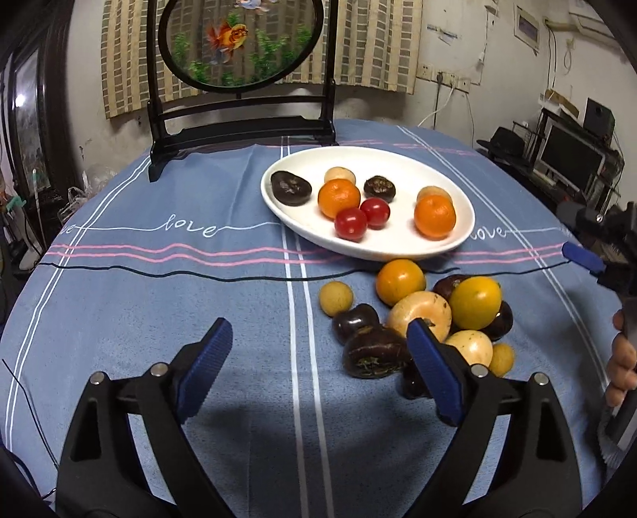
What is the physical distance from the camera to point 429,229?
232 mm

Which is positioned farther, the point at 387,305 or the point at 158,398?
the point at 387,305

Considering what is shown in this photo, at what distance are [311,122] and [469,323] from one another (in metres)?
0.44

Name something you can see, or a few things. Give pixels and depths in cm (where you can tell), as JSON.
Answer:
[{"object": "black-framed round goldfish screen", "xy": [239, 40]}, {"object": "white oval plate", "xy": [402, 159], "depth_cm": 35.0}, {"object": "monitor", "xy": [569, 159]}]

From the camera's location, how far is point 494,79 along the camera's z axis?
837 millimetres

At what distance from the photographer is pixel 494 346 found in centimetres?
13.8

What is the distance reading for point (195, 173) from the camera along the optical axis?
1.159 ft

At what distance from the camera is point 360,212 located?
0.22 metres

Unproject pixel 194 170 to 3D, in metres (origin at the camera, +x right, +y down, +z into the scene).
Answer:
(-0.210, -0.138, 0.360)

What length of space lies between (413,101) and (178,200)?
1.15 meters

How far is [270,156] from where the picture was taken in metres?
0.41

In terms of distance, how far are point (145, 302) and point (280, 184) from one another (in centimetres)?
18.5

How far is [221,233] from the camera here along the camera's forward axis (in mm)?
243

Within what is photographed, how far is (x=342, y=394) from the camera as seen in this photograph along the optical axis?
0.442 ft

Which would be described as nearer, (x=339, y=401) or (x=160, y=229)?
(x=339, y=401)

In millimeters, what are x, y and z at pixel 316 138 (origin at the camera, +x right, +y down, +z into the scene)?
(-4, -245, 487)

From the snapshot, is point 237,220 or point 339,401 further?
point 237,220

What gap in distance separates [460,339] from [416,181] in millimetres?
262
